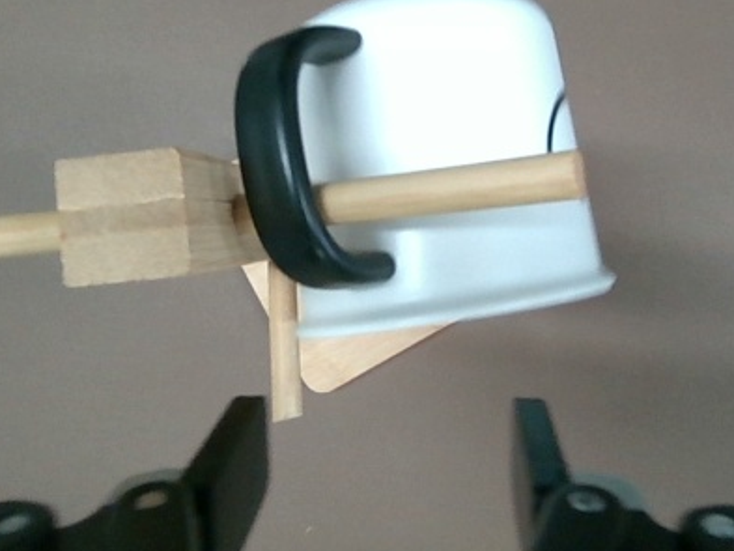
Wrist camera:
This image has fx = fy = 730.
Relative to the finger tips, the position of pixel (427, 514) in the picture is lower.
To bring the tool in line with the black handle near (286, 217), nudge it left.
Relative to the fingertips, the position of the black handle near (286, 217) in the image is higher.
